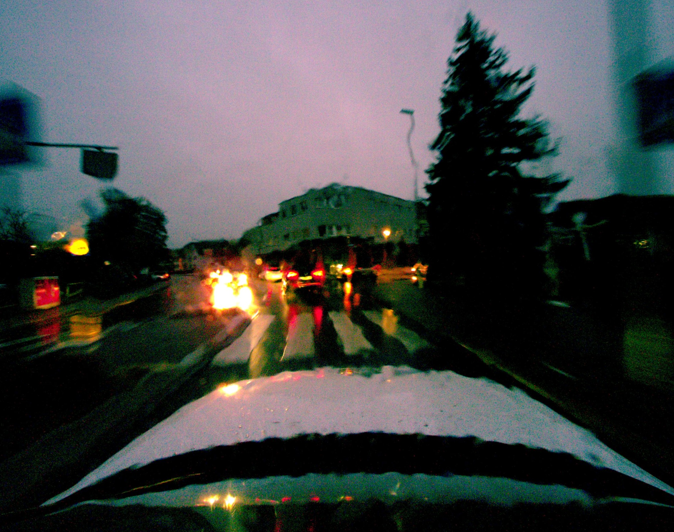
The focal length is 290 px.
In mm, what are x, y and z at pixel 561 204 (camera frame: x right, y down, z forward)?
(10828, -2955, 12966)

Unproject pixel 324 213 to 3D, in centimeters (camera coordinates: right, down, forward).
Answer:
(-137, -633, 3449)

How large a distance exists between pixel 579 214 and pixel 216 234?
21.8 m

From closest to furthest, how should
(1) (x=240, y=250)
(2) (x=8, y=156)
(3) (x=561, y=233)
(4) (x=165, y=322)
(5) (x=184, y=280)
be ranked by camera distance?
(2) (x=8, y=156), (4) (x=165, y=322), (5) (x=184, y=280), (3) (x=561, y=233), (1) (x=240, y=250)

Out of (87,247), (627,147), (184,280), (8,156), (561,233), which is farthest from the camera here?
(87,247)

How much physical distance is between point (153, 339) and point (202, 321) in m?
1.61

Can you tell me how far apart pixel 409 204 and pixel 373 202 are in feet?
33.0

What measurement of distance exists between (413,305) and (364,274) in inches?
671

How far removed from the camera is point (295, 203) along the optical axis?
39.0 metres

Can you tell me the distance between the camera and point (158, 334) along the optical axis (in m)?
6.68

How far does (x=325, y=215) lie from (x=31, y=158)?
3142 centimetres

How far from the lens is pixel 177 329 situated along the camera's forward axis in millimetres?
7157

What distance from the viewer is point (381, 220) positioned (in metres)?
39.1

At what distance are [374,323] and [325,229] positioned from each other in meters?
29.8

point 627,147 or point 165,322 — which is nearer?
point 627,147

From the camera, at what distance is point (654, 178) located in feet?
9.45

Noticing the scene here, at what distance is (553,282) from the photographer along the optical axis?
8.35m

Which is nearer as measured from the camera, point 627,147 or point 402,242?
point 627,147

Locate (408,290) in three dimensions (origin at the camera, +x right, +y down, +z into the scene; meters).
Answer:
(3.19, 1.06, 12.54)

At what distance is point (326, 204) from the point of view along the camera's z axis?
113ft

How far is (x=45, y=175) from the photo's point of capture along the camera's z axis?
3.48m

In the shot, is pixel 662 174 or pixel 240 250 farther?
pixel 240 250

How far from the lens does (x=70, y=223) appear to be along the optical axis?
12.1 ft
